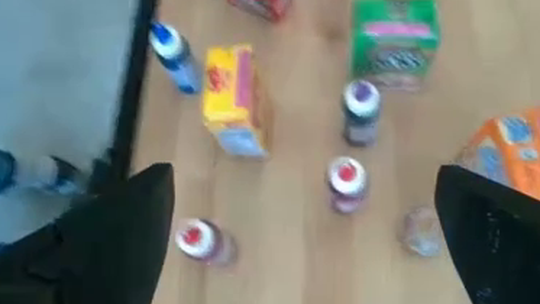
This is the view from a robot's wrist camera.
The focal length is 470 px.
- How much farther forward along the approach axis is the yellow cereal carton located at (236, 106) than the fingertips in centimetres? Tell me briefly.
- The yellow cereal carton located at (236, 106) is 26.8 cm ahead.
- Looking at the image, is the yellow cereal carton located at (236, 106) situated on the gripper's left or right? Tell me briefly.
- Left, I think.
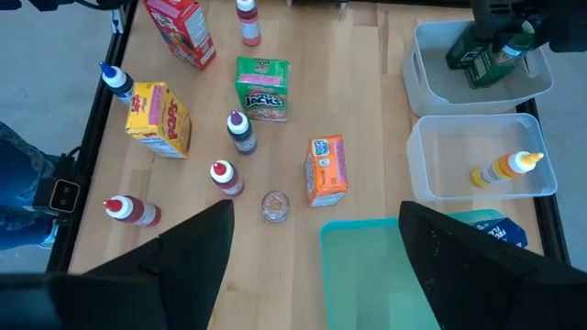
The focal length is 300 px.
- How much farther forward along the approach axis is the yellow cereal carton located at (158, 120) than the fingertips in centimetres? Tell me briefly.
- The yellow cereal carton located at (158, 120) is 27.5 cm ahead.
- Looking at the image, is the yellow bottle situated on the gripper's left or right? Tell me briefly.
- Right, I think.
